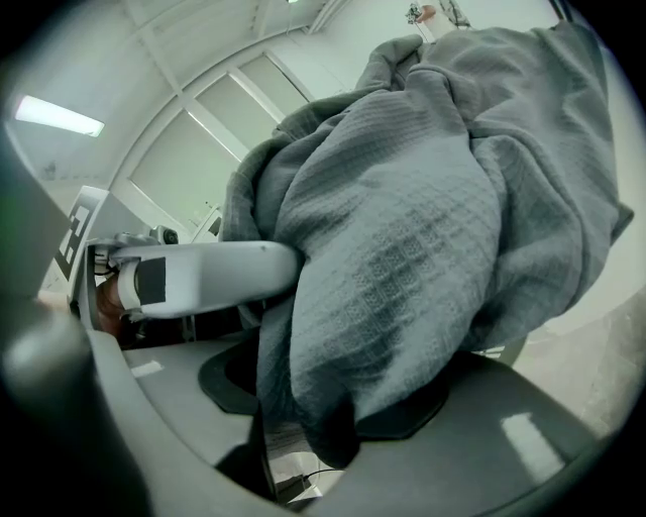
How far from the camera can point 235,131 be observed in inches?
77.94

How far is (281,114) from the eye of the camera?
2.122 m

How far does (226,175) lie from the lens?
2172 mm

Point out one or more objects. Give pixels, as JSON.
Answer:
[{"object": "cloth", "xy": [404, 242]}]

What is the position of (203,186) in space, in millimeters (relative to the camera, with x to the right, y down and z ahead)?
(-2031, -1120, 2050)

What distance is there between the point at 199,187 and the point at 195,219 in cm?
55.4

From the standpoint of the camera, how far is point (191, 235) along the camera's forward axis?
2.174 meters

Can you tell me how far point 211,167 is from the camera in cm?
201.8

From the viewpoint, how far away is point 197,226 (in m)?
2.189

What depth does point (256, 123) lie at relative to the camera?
207.0 cm

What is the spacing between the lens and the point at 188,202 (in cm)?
200.8

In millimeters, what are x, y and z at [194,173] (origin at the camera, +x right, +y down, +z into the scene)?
(-2171, -1333, 1916)
